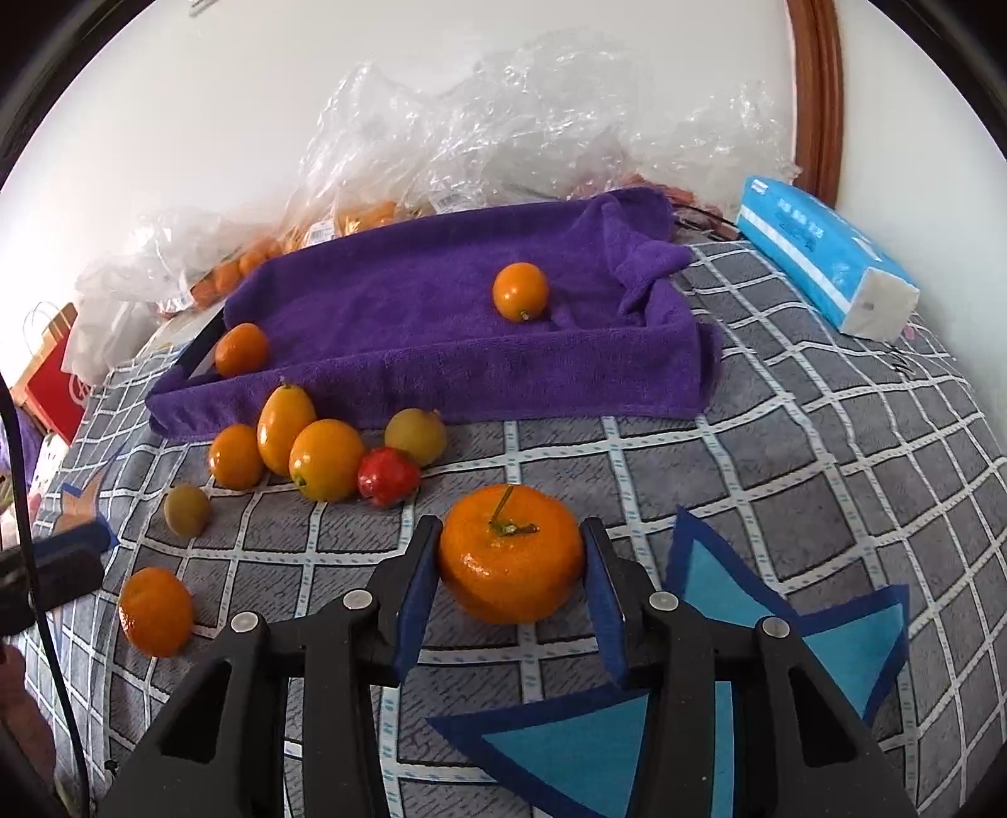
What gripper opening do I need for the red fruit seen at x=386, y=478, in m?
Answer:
0.023 meters
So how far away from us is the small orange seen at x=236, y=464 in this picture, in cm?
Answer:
14.9 centimeters
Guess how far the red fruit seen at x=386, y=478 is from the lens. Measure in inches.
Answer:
5.4 inches
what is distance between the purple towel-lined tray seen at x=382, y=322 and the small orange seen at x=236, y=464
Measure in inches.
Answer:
5.2 inches
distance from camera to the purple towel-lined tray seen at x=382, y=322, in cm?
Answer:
23.8 centimeters
